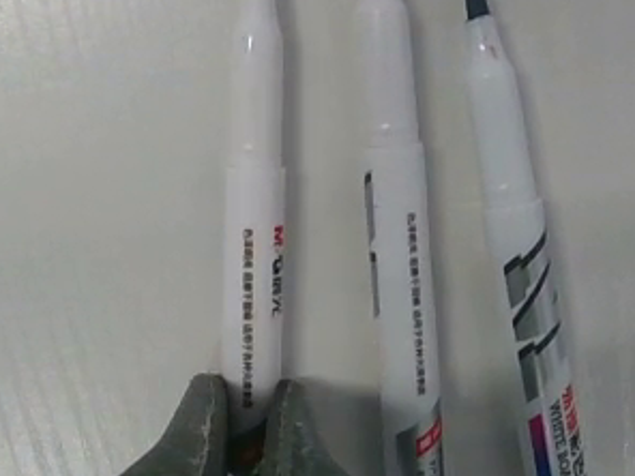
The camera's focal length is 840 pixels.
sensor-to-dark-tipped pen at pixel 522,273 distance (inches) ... 5
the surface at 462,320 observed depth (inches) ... 6
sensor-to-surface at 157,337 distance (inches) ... 6
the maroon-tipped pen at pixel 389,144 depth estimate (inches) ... 5
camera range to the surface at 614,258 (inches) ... 6
